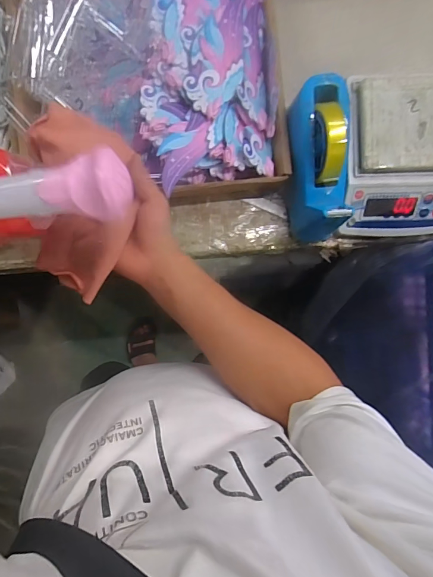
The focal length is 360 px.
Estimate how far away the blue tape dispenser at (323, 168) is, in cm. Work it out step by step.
Endpoints: (314, 75), (321, 241)
Physical size ~ 22.6 cm
Apparent size = sqrt((321 - 314)**2 + (241 - 75)**2) = 166 px
Distance from the camera = focal length * physical size / apparent size = 360 * 22.6 / 166 = 49.0 cm
